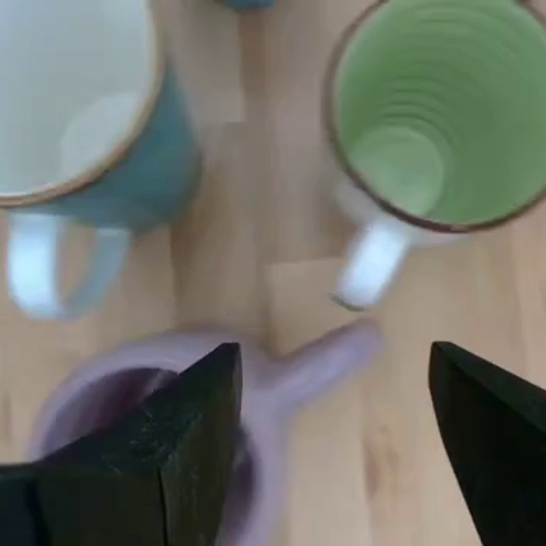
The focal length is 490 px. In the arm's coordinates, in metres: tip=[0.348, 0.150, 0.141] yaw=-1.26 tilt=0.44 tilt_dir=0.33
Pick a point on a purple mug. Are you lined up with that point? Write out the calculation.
Purple mug: at (264, 398)
Going straight down, the gripper lands at: (327, 344)
Error right in the image ≈ -0.021 m
Error up in the image ≈ -0.016 m
Image right, in the arm's axes = (cos(yaw), sin(yaw)) = (cos(-1.26), sin(-1.26)) = (0.306, -0.952)
Image up, in the arm's axes = (-sin(yaw), cos(yaw)) = (0.952, 0.306)
Move = error right × image right + error up × image up = -0.021 × (0.306, -0.952) + (-0.016) × (0.952, 0.306) = (-0.022, 0.015) m
Target = tip + move = (0.348, 0.150) + (-0.022, 0.015) = (0.326, 0.165) m
Length of the move = √((-0.022)² + 0.015²) = 0.027 m
Lined up (within 0.02 m)? 0.027 ≥ 0.02, so no
